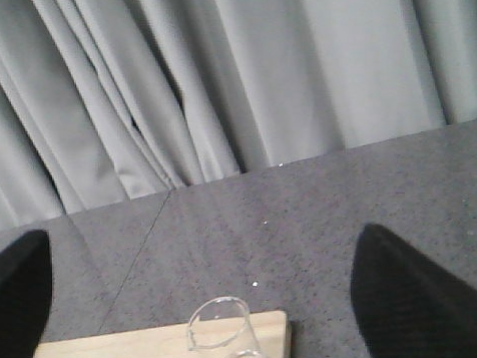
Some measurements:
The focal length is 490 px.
How big is the sideways gap from the hand to the wooden board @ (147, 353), and which way?
[1] 2.1 inches to the right
[2] 2.1 inches to the left
Answer:
2
In the approach direction, what's the distance between the fingertips and the wooden board?
[1] 5.8 inches
[2] 17.1 inches
[3] 29.4 inches
[4] 10.0 inches
Answer:
4
